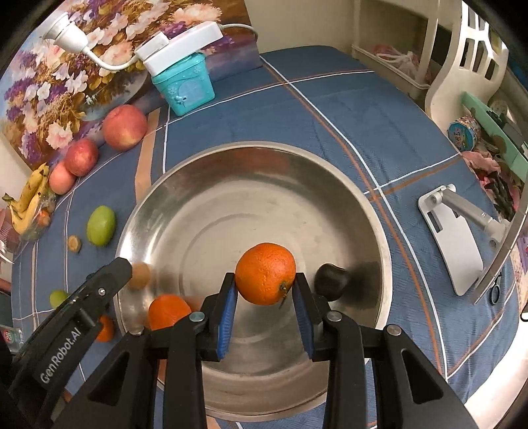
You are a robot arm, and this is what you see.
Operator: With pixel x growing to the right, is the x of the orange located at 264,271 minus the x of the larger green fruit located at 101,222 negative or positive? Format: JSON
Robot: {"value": "positive"}
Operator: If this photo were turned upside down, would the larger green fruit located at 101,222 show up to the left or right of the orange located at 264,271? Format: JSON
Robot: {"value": "right"}
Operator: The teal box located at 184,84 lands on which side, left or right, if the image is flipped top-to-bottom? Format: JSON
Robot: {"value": "left"}
